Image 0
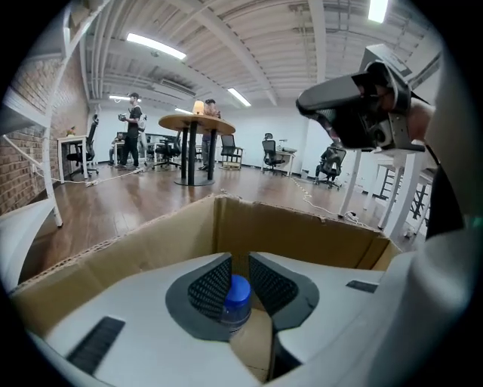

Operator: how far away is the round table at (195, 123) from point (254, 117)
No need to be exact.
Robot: 3.9 m
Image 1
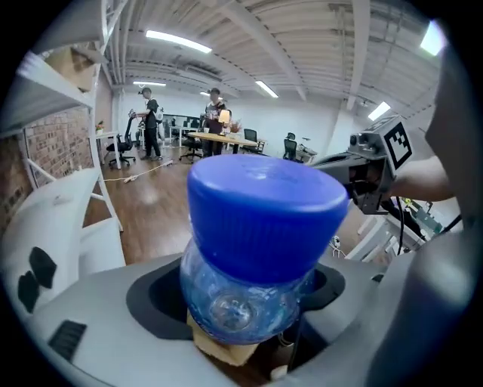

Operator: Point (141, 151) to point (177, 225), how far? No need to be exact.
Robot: Roughly 3.6 m.
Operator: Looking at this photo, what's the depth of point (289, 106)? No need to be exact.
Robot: I'd estimate 3.5 m.
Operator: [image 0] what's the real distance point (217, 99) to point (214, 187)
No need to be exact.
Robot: I'd say 4.6 m.
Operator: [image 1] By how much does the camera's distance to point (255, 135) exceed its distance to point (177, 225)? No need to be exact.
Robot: Approximately 2.0 m.
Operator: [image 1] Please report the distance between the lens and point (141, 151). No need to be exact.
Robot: Roughly 2.8 m.
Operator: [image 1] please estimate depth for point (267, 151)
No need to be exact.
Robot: About 4.5 m from the camera.
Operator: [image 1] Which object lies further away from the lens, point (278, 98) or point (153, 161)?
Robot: Looks like point (278, 98).
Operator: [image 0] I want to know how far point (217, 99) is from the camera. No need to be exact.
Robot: Estimated at 3.9 m.
